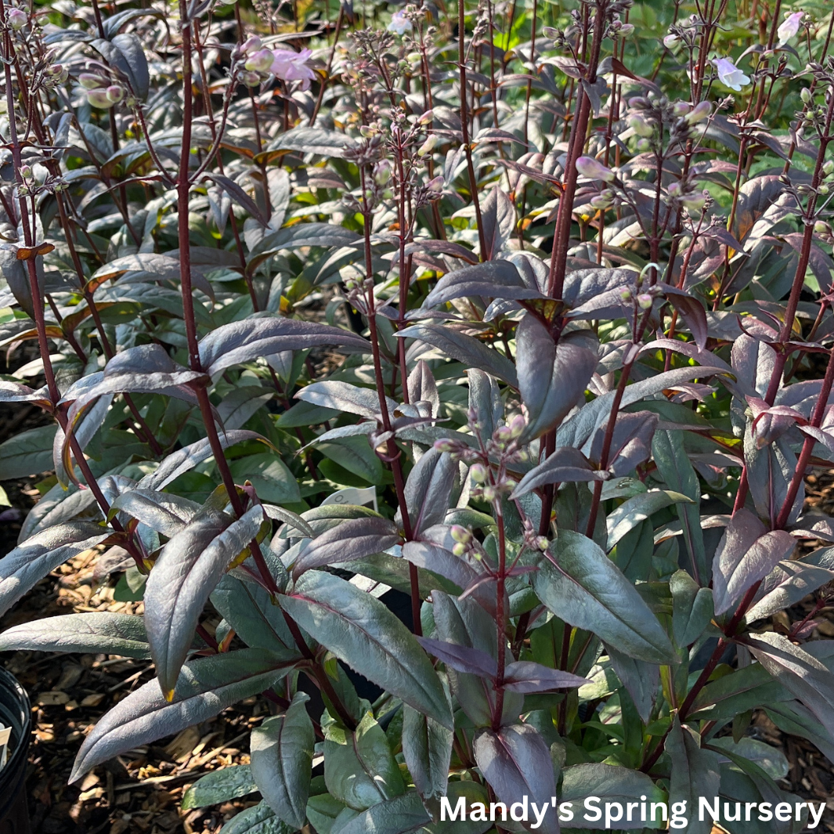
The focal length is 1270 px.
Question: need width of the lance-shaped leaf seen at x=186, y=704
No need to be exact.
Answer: 3 cm

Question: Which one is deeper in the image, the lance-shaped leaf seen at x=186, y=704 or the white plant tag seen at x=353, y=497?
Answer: The white plant tag

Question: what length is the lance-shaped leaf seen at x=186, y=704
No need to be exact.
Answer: 11 cm

